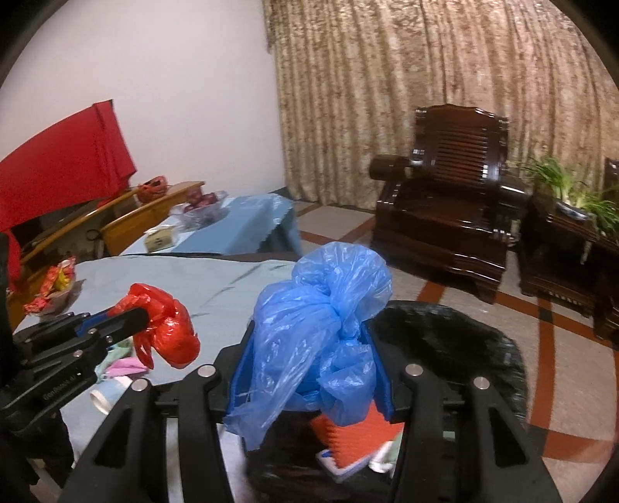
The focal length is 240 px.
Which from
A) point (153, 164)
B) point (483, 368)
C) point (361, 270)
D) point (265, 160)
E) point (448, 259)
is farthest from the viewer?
point (265, 160)

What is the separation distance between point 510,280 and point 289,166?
2408 mm

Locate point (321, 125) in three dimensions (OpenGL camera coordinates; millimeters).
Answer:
(113, 1364, -2051)

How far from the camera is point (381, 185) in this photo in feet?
6.61

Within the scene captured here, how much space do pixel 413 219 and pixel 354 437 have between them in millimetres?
1080

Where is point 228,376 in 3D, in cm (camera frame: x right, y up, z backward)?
(-2.9, -4.1, -7.6)

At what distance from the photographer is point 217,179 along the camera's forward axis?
1997 mm

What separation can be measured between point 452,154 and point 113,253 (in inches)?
91.10

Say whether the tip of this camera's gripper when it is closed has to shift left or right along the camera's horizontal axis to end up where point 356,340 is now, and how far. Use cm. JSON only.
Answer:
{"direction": "right", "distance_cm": 2.0}

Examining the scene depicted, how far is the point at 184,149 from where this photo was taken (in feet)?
5.40

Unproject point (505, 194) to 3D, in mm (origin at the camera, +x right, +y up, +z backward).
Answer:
(840, 298, -732)

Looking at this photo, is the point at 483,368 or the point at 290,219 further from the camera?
the point at 290,219

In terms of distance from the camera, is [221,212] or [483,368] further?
[221,212]

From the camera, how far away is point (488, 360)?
0.23 m

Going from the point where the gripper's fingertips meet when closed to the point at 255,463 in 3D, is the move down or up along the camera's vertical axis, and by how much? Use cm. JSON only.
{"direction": "down", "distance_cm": 15.2}

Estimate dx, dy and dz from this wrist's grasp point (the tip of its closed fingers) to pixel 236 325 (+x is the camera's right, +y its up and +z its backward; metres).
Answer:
(-0.126, -0.069, -0.254)

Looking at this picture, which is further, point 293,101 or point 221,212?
point 293,101

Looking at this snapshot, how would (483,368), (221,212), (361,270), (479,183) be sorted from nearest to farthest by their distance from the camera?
1. (361,270)
2. (483,368)
3. (221,212)
4. (479,183)

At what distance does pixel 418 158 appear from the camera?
4.683ft

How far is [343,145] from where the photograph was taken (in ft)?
6.68

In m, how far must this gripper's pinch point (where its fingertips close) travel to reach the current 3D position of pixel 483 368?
0.26

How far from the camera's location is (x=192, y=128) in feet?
5.33

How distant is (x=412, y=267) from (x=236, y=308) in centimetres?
116.6

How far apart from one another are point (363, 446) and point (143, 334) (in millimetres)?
315

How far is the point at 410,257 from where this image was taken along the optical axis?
47.78 inches

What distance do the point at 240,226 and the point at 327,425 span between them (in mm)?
699

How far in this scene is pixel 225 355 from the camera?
0.09 metres
